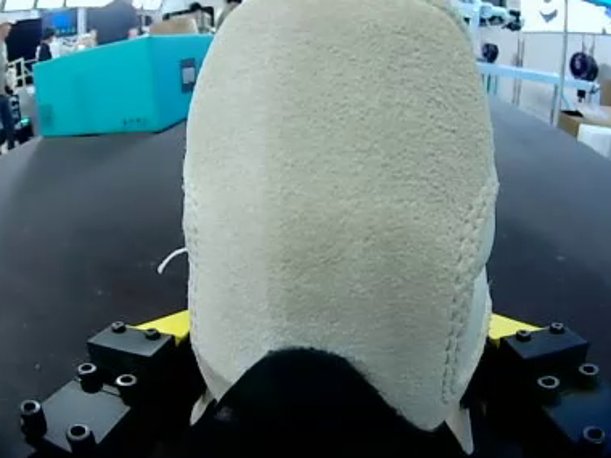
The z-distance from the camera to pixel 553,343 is 7 centimetres.
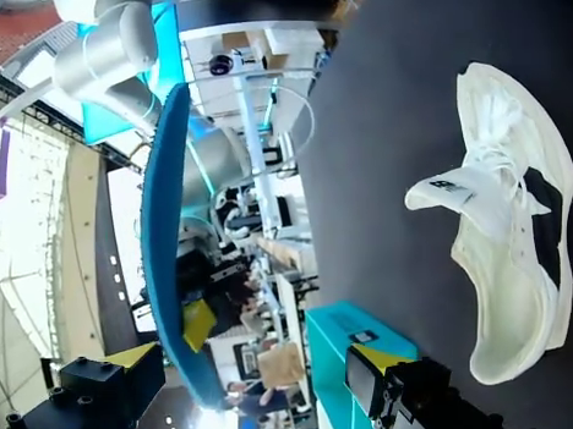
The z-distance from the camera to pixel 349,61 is 48 centimetres.
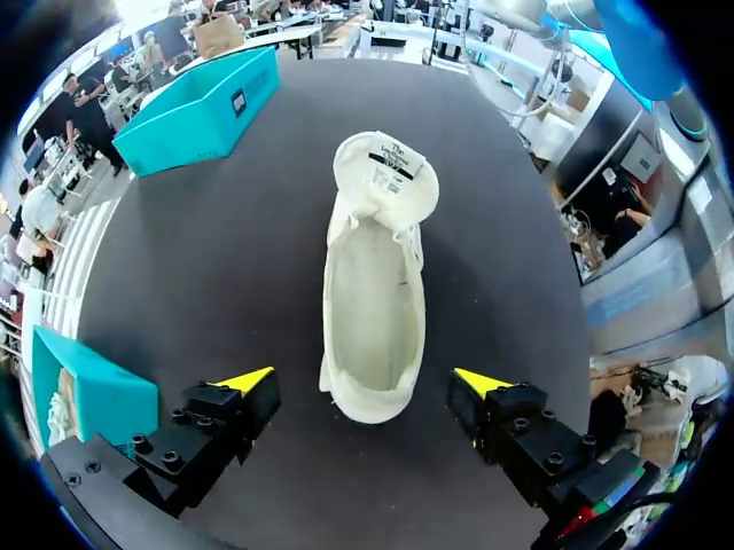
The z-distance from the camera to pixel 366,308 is 24 centimetres.
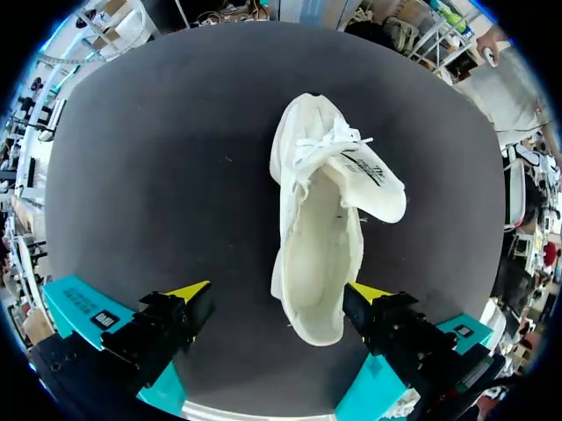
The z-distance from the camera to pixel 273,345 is 26 centimetres.
